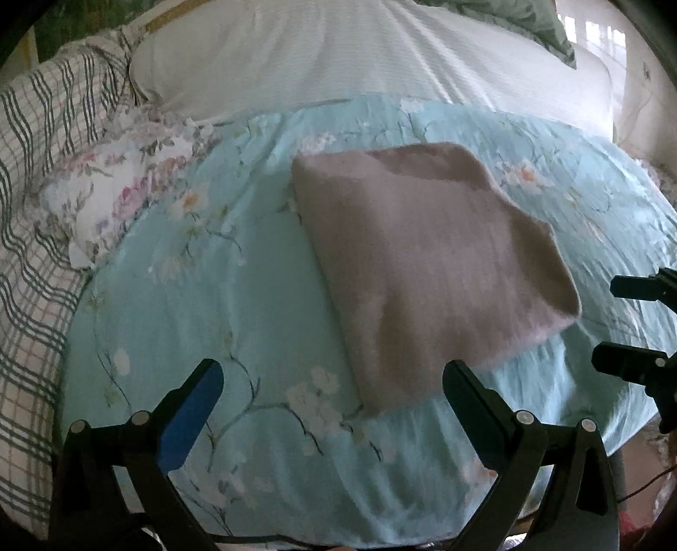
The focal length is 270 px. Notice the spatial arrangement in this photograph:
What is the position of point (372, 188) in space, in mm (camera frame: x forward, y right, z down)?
(277, 37, -94)

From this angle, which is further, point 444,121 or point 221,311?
point 444,121

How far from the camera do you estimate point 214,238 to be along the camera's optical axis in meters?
0.33

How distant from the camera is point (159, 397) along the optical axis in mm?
195

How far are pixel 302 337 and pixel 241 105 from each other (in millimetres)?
570

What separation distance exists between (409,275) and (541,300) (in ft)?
0.43

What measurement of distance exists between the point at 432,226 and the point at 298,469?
238 mm

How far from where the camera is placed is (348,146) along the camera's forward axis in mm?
429

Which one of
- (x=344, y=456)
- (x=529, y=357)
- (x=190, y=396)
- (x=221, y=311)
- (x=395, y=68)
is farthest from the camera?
(x=395, y=68)

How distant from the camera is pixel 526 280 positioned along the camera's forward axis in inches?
8.08

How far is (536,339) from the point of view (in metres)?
0.17

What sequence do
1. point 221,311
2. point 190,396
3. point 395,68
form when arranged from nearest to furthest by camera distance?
1. point 190,396
2. point 221,311
3. point 395,68

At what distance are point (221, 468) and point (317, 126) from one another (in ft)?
1.82

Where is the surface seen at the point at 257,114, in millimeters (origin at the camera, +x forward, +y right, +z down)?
(529, -190, -383)

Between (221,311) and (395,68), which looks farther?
(395,68)

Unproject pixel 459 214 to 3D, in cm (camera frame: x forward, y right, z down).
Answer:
(24.9, 12.5, -6.3)

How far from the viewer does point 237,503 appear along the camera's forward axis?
0.14 m

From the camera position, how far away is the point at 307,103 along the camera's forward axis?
0.52 m

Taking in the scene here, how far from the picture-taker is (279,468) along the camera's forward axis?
158mm

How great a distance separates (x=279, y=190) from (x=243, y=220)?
70mm

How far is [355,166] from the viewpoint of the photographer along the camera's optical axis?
32.5cm

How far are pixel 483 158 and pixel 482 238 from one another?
0.888 feet
